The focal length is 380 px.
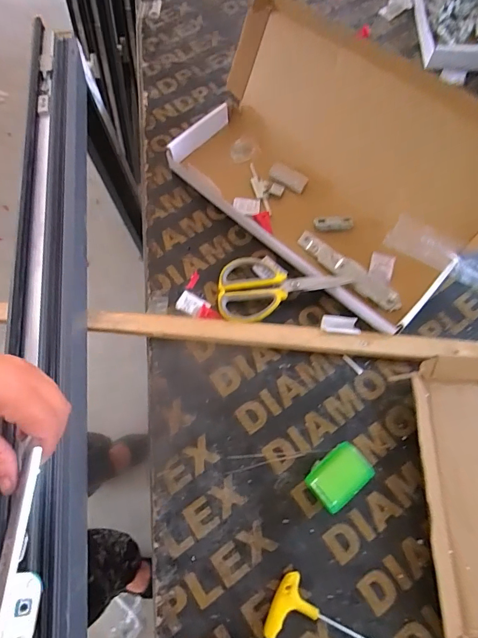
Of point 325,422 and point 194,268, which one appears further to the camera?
point 194,268

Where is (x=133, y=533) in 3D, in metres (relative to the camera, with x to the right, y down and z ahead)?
(-0.297, 0.606, 1.075)

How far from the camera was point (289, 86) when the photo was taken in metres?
0.548

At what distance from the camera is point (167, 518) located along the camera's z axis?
1.339 ft

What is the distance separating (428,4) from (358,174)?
1.478 feet

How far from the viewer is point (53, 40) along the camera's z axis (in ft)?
2.000

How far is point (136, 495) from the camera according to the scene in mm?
1142

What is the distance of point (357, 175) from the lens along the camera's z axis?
52.9 cm

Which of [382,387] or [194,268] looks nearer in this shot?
[382,387]

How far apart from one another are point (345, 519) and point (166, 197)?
1.570ft

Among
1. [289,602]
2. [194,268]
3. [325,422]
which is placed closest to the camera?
[289,602]

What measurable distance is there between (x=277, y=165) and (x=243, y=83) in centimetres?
14.7

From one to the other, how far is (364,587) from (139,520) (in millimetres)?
876

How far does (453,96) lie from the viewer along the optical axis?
433mm

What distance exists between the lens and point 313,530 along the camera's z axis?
40.3cm

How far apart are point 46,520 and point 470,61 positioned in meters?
0.892

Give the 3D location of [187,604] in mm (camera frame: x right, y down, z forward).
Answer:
(-52, 285, 381)

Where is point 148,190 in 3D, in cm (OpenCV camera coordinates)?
(-13.6, -19.3, 57.0)

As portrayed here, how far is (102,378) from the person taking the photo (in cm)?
136.2

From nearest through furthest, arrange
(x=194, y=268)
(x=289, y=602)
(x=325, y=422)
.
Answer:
1. (x=289, y=602)
2. (x=325, y=422)
3. (x=194, y=268)

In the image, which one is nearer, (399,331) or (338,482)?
(338,482)

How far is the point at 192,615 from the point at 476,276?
0.493 metres

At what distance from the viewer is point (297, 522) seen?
40.6 cm
